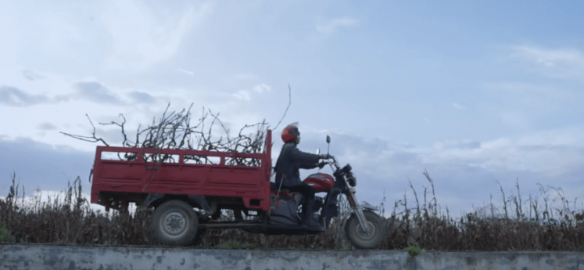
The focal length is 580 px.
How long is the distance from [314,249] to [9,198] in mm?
5618

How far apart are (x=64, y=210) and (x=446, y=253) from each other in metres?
6.14

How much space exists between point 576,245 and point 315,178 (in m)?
4.13

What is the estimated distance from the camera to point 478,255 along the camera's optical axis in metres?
7.07

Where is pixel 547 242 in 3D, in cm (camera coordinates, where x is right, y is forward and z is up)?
(384, 860, -161)

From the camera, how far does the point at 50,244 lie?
745cm

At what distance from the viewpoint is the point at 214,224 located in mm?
8131

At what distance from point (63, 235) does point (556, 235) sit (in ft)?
24.7

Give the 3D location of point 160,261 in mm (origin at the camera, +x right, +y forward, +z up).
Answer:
(-1651, 7209, -1583)

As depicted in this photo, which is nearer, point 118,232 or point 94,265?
point 94,265

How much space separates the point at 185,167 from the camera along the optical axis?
8.21m

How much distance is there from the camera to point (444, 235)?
8.76 metres

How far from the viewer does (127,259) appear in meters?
7.25

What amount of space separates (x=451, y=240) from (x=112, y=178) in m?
5.07

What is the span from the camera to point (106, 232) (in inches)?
344

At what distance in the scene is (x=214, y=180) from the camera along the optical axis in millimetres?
8195

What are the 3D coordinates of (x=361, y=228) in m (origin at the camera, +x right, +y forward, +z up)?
(0.95, 7.81, -1.28)

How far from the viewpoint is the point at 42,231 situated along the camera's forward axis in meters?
9.02

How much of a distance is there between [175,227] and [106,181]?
1178 mm
